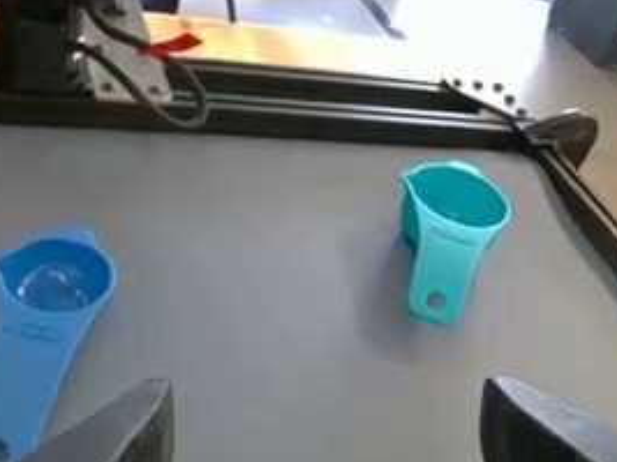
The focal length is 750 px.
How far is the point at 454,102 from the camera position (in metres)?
0.619

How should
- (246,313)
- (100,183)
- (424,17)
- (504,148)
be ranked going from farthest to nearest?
1. (424,17)
2. (504,148)
3. (100,183)
4. (246,313)

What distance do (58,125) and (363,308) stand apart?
0.731 ft

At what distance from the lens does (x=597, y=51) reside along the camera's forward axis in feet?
10.868

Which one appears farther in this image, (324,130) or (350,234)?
(324,130)

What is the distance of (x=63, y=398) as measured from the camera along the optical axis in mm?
314

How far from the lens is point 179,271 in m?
0.396

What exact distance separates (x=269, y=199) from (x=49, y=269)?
6.12 inches

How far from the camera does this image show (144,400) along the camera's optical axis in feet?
0.309

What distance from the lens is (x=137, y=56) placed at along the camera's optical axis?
48.2cm

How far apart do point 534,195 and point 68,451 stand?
20.28 inches

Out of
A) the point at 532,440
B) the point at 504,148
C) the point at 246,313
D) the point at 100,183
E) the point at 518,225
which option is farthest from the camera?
the point at 504,148

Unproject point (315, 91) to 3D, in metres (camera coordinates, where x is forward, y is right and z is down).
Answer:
(0.573, 0.004, -0.103)

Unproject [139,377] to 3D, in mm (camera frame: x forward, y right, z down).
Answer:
(335, -77, 66)

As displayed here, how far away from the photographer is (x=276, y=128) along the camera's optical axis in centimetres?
52.2

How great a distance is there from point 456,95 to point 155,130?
25.5 centimetres

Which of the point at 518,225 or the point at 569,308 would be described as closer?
the point at 569,308

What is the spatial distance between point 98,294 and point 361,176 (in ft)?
0.739

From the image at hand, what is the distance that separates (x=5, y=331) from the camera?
1.020 feet

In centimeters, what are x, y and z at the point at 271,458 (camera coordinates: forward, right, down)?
(32.0, -1.6, 9.8)

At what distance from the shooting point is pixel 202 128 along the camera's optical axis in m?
0.503

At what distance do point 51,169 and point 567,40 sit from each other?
133.36 inches

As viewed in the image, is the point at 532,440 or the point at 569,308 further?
the point at 569,308
